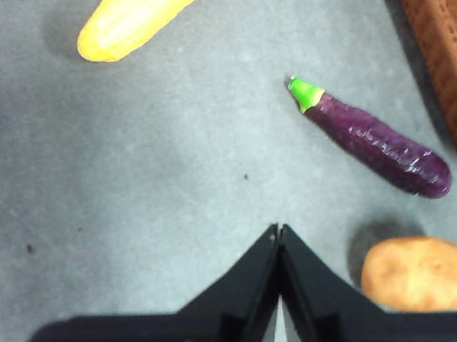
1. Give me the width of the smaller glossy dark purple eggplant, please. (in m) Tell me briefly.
About 0.036 m.
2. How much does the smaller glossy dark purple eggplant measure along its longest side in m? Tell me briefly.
Probably 0.154 m.
